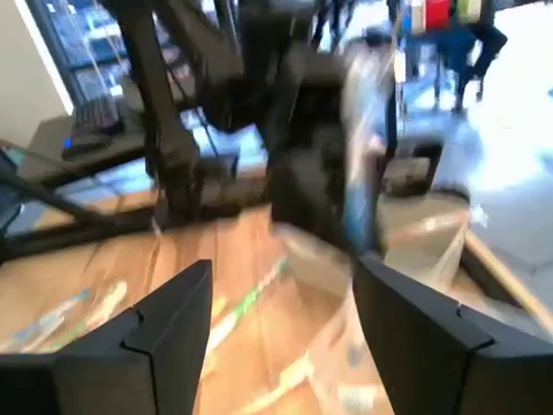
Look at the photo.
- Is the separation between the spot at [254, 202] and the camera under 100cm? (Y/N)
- Y
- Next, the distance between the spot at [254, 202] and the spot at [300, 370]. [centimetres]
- 34.0cm
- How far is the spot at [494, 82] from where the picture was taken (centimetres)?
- 334.4cm
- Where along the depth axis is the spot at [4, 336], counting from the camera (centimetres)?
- 49.3cm
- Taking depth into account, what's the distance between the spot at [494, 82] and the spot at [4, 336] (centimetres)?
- 386.1cm
